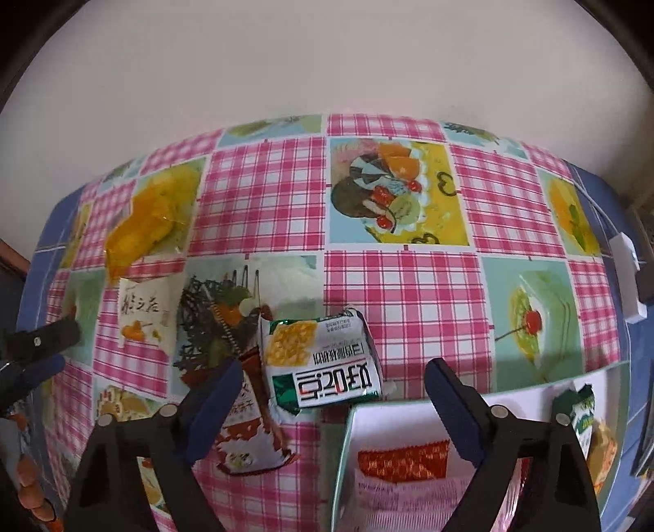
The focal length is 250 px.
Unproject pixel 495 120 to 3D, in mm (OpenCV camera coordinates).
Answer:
(200, -205, 206)

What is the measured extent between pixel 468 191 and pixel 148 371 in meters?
0.332

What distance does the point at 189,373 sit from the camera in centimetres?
16.5

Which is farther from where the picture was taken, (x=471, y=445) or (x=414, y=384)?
(x=414, y=384)

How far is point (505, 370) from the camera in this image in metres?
0.150

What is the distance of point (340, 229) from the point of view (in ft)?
0.640

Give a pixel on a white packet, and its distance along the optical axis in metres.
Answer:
(143, 315), 0.163 metres

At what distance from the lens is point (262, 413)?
134 mm

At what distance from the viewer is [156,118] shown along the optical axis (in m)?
0.207

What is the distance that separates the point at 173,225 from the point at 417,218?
0.227m

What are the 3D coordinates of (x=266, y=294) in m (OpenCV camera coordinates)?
(-0.048, 0.005, 0.183)

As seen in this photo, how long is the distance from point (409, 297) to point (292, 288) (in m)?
0.085

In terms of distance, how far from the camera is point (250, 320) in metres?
0.177

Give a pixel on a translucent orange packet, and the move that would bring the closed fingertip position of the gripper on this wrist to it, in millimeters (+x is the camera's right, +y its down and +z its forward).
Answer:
(139, 229), offset (-174, -89, 45)

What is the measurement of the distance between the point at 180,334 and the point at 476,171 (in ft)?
1.025

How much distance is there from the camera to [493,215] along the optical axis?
19.3 centimetres

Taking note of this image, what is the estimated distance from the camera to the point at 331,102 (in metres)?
0.219

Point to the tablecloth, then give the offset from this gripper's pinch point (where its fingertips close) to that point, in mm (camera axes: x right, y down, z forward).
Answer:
(401,287), offset (50, -37, 49)

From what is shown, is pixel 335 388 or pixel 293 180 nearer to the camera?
pixel 335 388

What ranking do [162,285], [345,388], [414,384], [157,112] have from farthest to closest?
[157,112] > [162,285] > [414,384] > [345,388]
